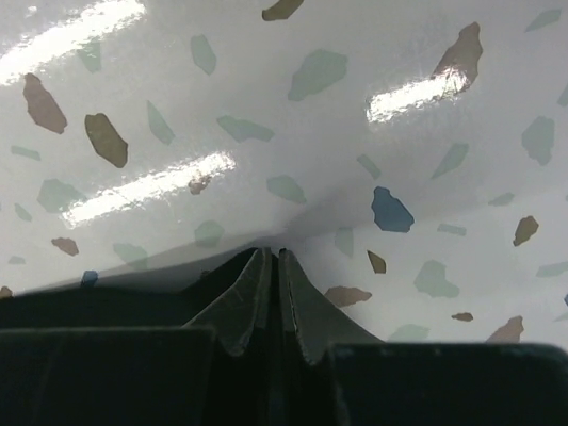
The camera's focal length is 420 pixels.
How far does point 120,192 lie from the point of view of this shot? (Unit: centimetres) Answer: around 15.5cm
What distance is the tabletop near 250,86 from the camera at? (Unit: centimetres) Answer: around 13.1cm
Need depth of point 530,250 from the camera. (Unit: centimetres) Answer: around 15.6cm
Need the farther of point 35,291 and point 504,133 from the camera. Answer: point 35,291
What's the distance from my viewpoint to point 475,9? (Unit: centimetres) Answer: around 11.6cm
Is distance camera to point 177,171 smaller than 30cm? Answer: yes
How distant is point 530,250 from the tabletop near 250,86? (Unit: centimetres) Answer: around 11.8cm
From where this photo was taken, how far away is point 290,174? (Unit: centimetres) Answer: around 14.6cm
